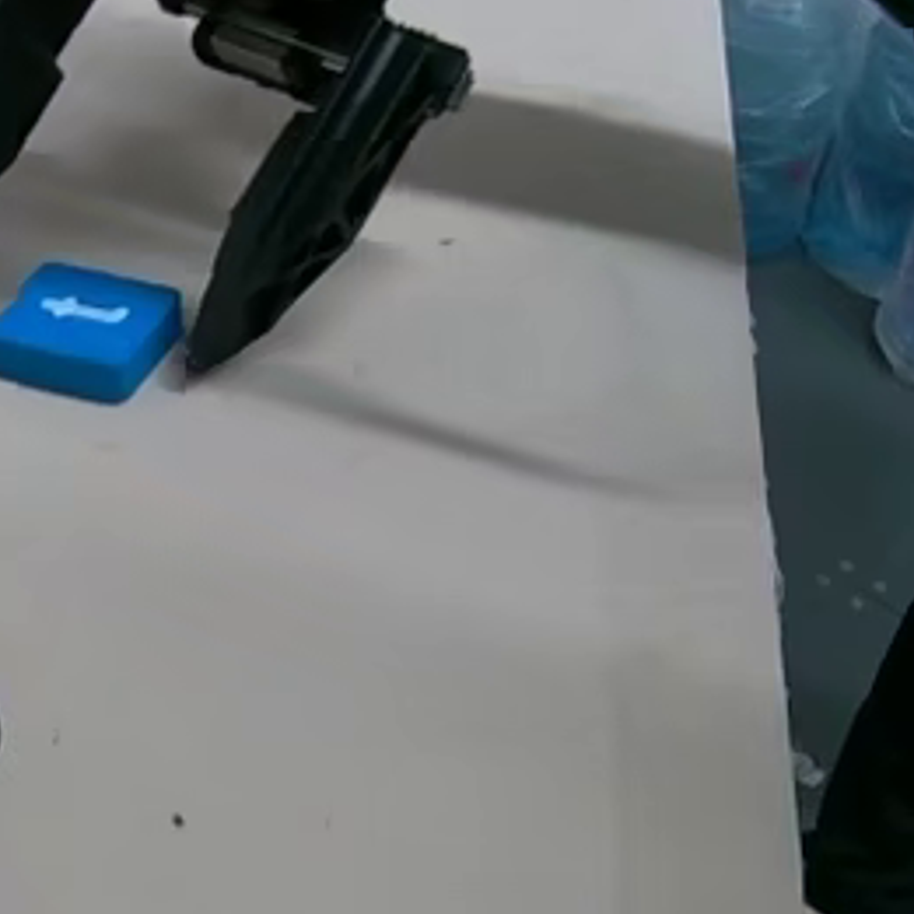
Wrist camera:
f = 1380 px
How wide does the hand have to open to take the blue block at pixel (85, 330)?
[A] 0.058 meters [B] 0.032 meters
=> [B] 0.032 meters
